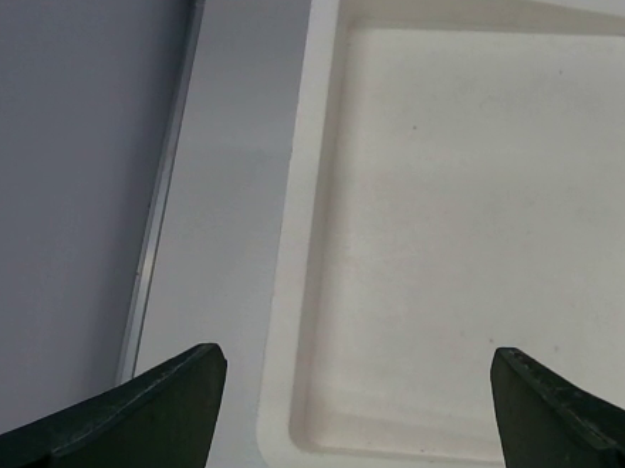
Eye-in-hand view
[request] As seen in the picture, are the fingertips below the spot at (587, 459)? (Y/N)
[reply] N.
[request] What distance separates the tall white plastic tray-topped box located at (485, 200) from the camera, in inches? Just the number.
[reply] 11.3
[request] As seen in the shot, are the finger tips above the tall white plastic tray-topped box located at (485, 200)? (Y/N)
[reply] N.
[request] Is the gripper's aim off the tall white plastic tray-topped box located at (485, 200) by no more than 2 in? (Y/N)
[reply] N.
